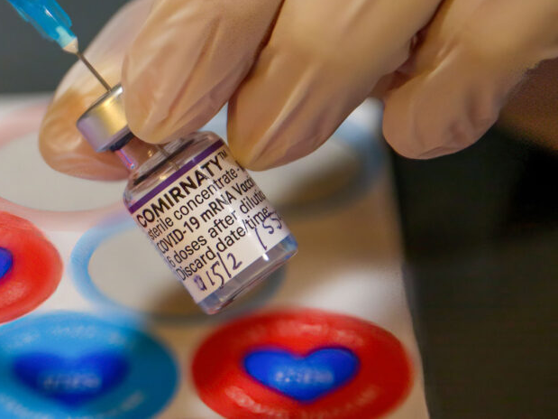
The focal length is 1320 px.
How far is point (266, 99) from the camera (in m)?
0.194
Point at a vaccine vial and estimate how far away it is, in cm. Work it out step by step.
Position in the image: (194, 208)
Endpoints: (96, 102), (263, 277)
Apparent span = √((263 − 96)² + (277 − 102)²) = 242 px
True span ≈ 3.5 cm
Distance from the camera = focal length × true span / apparent span = 1320 × 3.5 / 242 = 19.1 cm
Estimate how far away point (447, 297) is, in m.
0.205
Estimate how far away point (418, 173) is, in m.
0.226
